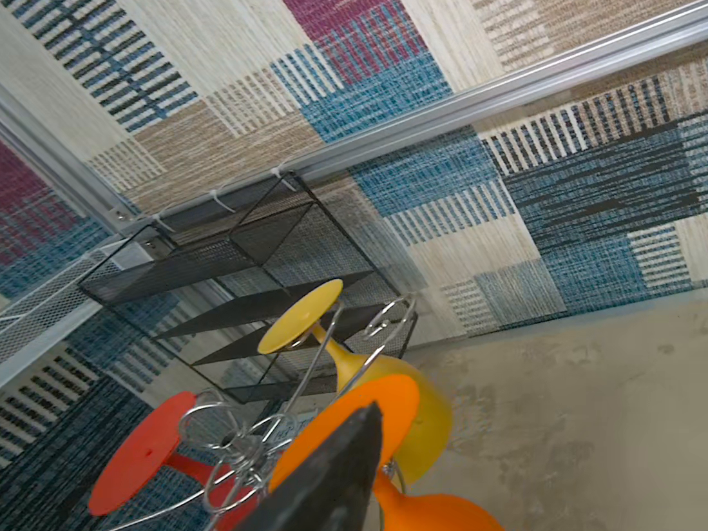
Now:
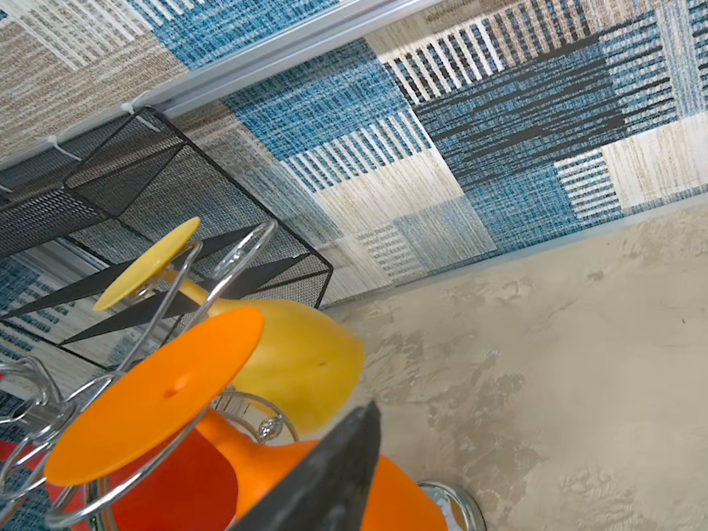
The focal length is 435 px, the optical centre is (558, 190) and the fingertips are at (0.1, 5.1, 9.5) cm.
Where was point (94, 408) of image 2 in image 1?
[290, 450]
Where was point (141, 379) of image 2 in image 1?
[322, 429]
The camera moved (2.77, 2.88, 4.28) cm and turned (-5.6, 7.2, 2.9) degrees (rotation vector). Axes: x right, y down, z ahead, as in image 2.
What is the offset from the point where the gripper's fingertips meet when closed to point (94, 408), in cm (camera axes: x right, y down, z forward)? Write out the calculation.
Match in image 1: (290, 450)
Lens distortion: small
Without the rotation = (290, 450) rotated by (5.6, -7.2, -2.9) degrees = (240, 429)
Parallax in x = 240 - 94 = 146 px
Pixels from centre = 240 - 558 = -318 px
Depth = (focal length · move right - pixels from centre · move ahead) / parallax = (435 · 2.77 - (-318) · 4.28) / 146 = (1204.95 - (-1361.04)) / 146 = 2565.99 / 146 = 17.6 cm
Right of the camera ≈ -18.9 cm
Down from the camera ≈ 8.2 cm
From the fingertips = (right, down, depth) - fingertips = (-18.9, 8.2, 17.6) - (0.1, 5.1, 9.5) = (-19.0, 3.1, 8.1) cm
Would closing now pinch that exact spot? no
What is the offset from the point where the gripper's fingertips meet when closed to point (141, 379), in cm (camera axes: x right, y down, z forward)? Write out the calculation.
Match in image 1: (322, 429)
Lens distortion: small
Without the rotation = (322, 429) rotated by (5.6, -7.2, -2.9) degrees = (272, 405)
Parallax in x = 272 - 141 = 131 px
Pixels from centre = 272 - 558 = -286 px
Depth = (focal length · move right - pixels from centre · move ahead) / parallax = (435 · 2.77 - (-286) · 4.28) / 131 = (1204.95 - (-1224.08)) / 131 = 2429.03 / 131 = 18.5 cm
Right of the camera ≈ -17.8 cm
Down from the camera ≈ 7.5 cm
From the fingertips = (right, down, depth) - fingertips = (-17.8, 7.5, 18.5) - (0.1, 5.1, 9.5) = (-17.9, 2.4, 9.0) cm
Would closing now pinch that exact spot? no
